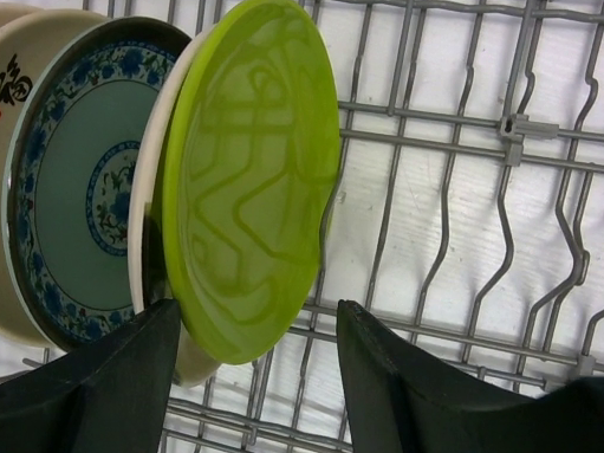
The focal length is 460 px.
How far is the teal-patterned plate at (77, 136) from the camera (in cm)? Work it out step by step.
Physical size ≈ 12.2 cm
Opposite edges: (49, 338), (114, 20)
Apparent size = √((114 − 49)² + (338 − 20)²) = 325 px
Distance = focal length × physical size ÷ apparent size = 460 × 12.2 ÷ 325 = 17.3 cm
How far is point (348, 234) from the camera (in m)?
0.263
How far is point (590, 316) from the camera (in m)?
0.241
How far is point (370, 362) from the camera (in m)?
0.095
